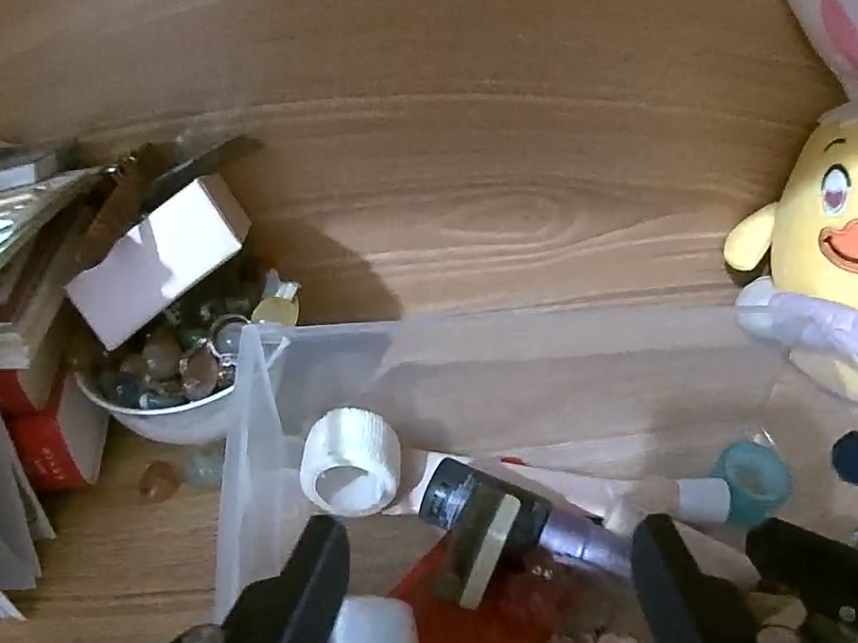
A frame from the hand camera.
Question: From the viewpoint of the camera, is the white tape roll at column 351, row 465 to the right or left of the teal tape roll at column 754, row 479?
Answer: left

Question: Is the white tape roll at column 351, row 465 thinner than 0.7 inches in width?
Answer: no

